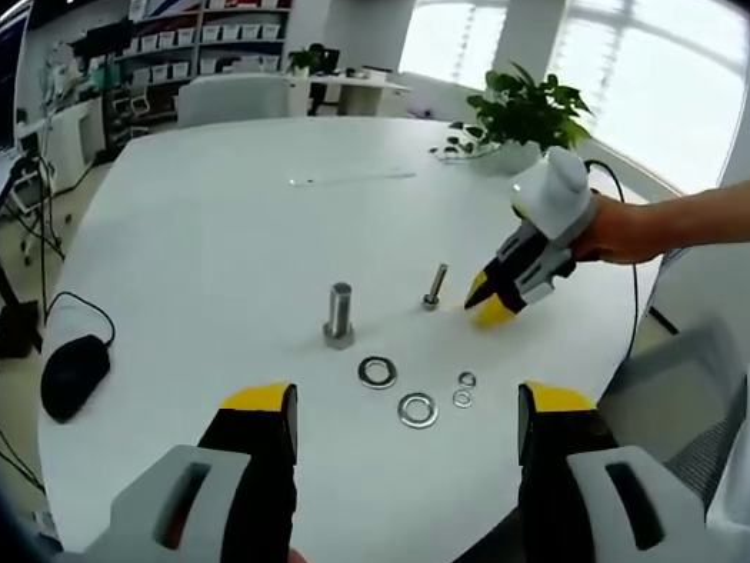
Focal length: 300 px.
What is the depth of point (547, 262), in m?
0.279
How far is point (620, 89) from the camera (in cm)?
166.4
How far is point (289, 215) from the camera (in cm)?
46.2
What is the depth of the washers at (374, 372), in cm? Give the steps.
True size ≈ 3.7 cm
Edge pixels: (357, 372), (396, 372)
Size in the image = 396 - 357 = 39 px
Depth = focal length × true size / size in the image = 300 × 3.7 / 39 = 28.5 cm
